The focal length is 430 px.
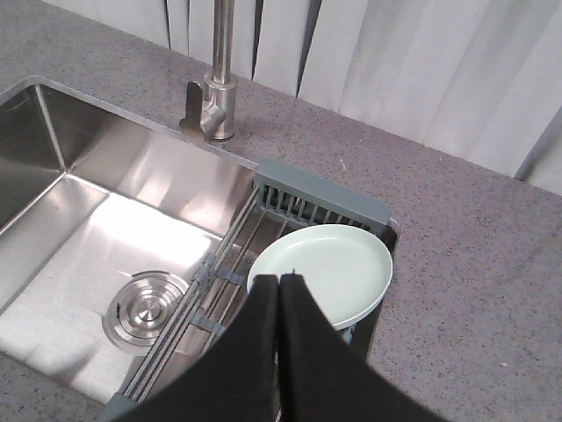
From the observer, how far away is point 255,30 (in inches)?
26.44

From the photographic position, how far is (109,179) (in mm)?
762

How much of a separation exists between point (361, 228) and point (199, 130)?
0.253 meters

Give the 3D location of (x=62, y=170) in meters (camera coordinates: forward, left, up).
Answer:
(0.786, 0.395, 0.050)

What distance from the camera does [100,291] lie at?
0.674 metres

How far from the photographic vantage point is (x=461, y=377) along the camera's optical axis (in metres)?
0.456

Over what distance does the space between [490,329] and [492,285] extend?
0.061m

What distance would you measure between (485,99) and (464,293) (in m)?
0.271

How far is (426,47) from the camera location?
584mm

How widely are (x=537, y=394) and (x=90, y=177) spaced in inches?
28.75

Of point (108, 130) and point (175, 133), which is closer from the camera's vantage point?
point (175, 133)

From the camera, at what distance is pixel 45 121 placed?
710 millimetres

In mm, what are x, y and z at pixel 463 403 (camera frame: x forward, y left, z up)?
(438, -180, -206)

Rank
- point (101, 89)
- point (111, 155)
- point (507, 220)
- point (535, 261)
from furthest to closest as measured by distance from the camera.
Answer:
point (111, 155)
point (101, 89)
point (507, 220)
point (535, 261)

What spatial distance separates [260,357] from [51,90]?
708 mm

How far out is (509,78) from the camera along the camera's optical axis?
57.4 centimetres

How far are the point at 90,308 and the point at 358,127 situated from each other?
497 millimetres

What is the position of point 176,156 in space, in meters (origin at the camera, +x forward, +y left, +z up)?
(0.658, 0.159, 0.062)

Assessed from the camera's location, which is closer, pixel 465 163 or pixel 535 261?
pixel 535 261

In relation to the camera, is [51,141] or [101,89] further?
[51,141]

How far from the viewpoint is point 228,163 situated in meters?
0.629

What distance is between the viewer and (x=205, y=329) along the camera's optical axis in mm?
527

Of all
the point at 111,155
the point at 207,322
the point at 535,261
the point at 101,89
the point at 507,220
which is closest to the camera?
the point at 207,322
